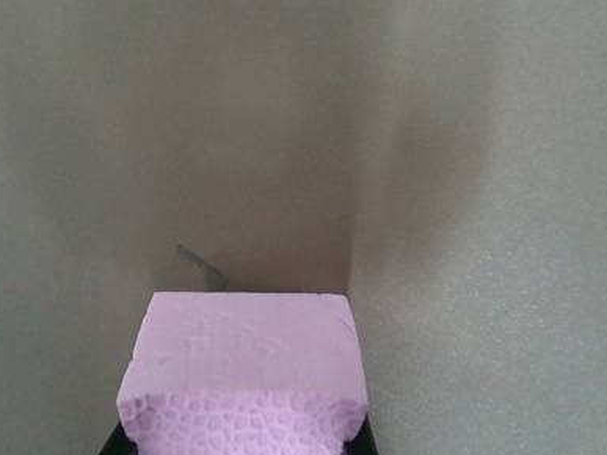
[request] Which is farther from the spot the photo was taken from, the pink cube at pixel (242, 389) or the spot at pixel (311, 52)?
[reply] That's the spot at pixel (311, 52).
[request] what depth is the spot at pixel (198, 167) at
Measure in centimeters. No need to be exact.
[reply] The camera is 19 cm from the spot at pixel (198, 167).
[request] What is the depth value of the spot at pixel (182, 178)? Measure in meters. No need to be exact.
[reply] The depth is 0.19 m.
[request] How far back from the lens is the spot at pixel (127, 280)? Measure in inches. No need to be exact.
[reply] It's about 8 in away.
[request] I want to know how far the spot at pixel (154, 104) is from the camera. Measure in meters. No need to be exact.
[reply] I'd say 0.18 m.
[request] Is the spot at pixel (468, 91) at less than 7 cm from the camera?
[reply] No.
